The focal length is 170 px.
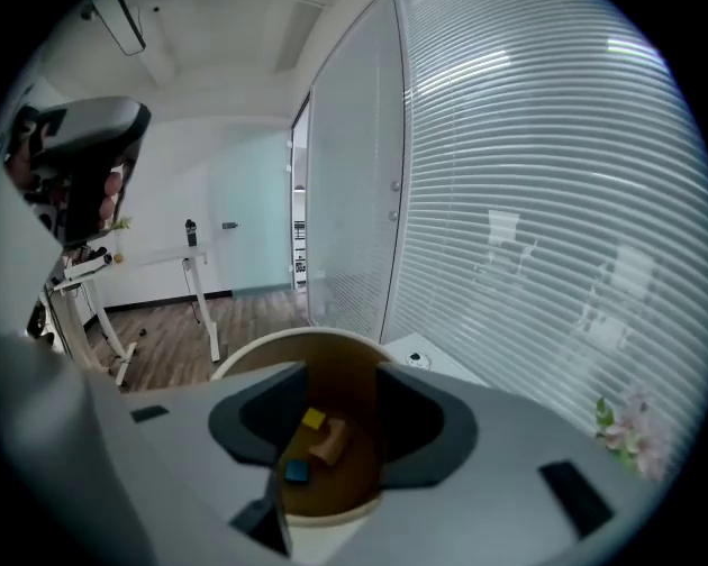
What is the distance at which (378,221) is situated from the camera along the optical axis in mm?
604

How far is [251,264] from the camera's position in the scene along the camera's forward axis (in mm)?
2035

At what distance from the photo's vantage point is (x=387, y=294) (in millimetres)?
611

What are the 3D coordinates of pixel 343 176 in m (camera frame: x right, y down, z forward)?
(-0.053, -0.542, 0.780)

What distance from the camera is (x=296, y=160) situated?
6.187ft

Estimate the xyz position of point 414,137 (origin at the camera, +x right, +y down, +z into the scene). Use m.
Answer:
(0.187, -0.446, 0.410)

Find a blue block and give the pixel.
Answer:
(297, 471)

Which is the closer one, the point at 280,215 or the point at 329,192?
the point at 329,192

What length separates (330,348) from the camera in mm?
190

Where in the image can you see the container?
(259, 346)

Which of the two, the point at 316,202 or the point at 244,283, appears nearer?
the point at 316,202

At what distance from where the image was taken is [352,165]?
27.33 inches

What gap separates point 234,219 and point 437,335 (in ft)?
7.632

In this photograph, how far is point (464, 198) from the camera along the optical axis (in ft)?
1.121

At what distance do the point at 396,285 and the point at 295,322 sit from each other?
134.8 centimetres

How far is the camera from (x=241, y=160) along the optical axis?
1.529 metres

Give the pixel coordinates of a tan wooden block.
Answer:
[328,441]

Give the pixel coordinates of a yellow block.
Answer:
[314, 418]

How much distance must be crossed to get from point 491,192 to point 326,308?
1.104m

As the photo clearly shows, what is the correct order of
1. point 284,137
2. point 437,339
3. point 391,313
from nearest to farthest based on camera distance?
point 437,339
point 391,313
point 284,137

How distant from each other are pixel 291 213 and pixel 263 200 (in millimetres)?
406
